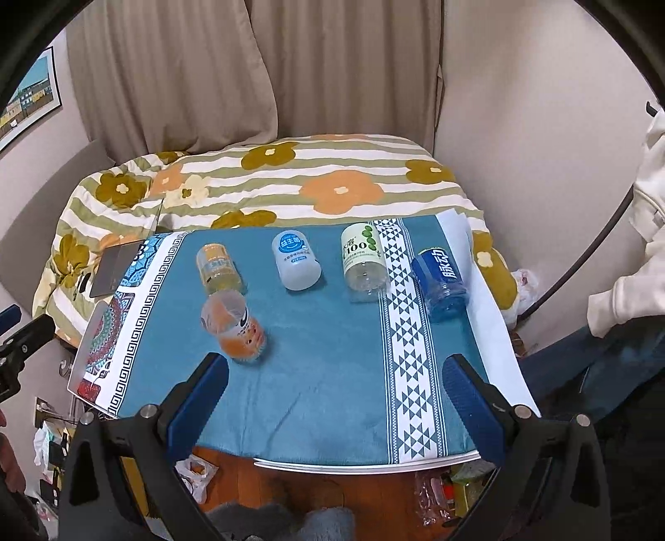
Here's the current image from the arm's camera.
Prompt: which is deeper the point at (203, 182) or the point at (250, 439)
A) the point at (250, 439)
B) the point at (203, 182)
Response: B

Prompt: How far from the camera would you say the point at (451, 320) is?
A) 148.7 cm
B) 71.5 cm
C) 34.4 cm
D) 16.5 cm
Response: C

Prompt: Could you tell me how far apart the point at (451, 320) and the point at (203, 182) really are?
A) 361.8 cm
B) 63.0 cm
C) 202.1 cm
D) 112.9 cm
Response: D

